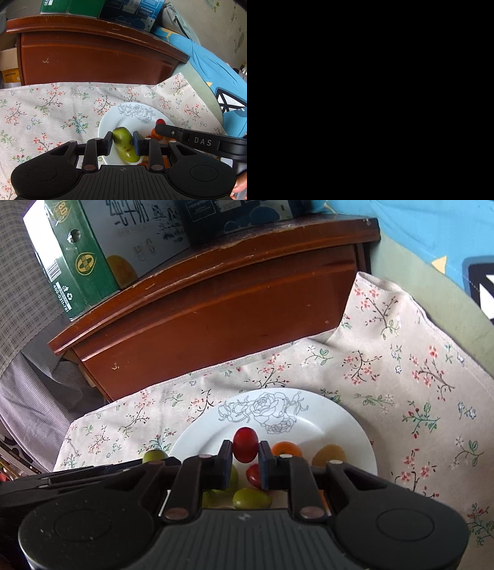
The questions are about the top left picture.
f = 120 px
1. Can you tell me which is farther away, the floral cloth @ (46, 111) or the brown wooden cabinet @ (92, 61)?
The brown wooden cabinet.
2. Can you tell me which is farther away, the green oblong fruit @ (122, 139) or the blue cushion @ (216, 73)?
The blue cushion.
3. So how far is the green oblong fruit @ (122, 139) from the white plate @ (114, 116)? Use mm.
97 mm.
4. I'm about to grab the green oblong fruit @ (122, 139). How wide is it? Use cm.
2.4 cm.
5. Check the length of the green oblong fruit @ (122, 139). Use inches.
1.4 in.
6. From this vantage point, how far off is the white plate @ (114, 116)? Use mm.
229 mm.
